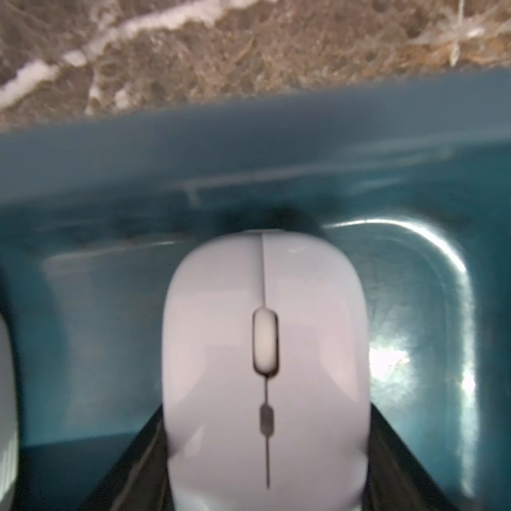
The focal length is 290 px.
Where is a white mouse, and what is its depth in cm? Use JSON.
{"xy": [267, 400], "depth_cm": 7.3}
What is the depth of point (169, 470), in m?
0.071
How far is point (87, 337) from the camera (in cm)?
9.5
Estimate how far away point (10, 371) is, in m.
0.093
